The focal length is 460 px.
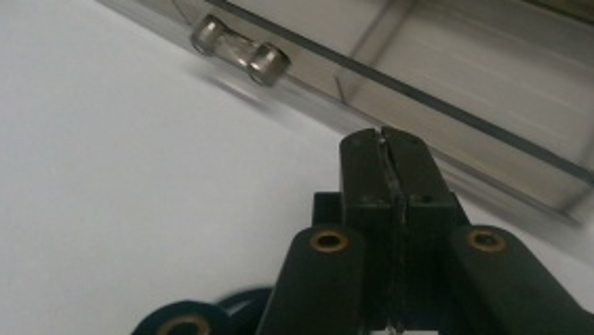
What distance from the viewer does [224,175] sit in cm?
15.0

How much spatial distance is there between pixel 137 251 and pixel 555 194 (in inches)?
4.76

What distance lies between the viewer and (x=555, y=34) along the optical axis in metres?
0.144

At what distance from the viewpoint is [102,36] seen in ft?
0.608

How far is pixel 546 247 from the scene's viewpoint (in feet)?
0.394

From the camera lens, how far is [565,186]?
0.345ft

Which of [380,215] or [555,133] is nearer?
[380,215]

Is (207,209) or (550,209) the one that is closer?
(550,209)

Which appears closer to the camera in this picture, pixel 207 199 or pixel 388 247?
pixel 388 247

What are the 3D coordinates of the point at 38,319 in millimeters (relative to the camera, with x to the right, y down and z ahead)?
(-75, 44, 144)

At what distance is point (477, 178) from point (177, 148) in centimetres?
9.7

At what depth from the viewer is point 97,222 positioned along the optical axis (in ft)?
0.502

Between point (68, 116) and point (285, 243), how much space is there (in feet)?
0.315

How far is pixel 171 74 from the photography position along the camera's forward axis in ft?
0.559

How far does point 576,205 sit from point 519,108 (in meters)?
0.038

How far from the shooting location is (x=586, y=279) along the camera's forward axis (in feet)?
0.377

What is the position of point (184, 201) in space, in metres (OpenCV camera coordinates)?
(-0.035, 0.010, 0.149)

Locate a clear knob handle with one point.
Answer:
(239, 49)
